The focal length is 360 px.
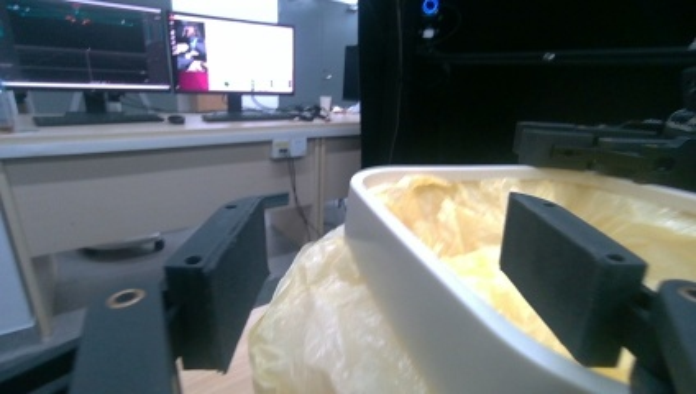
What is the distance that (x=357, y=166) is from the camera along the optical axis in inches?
73.11

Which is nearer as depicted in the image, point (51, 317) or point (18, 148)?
point (18, 148)

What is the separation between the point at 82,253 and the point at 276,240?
97.6cm

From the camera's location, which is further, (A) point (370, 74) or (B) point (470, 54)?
(A) point (370, 74)

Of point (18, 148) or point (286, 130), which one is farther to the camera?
point (286, 130)

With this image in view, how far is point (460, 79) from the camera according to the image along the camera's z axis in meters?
1.398

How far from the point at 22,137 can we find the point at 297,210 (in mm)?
1067

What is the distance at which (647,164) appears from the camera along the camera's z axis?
21.5 centimetres

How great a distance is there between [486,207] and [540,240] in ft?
0.574

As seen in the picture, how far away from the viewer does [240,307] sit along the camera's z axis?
81 mm

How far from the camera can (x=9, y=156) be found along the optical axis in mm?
1076

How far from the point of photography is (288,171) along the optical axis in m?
1.648

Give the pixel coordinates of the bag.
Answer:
[329, 329]

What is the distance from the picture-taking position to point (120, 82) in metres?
1.497

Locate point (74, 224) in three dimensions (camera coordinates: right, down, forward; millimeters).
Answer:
(-959, 95, 1237)

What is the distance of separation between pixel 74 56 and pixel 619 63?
1878 millimetres

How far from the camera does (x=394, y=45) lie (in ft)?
4.644

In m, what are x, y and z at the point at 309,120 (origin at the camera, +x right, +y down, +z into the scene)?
(-0.195, -0.379, 1.769)
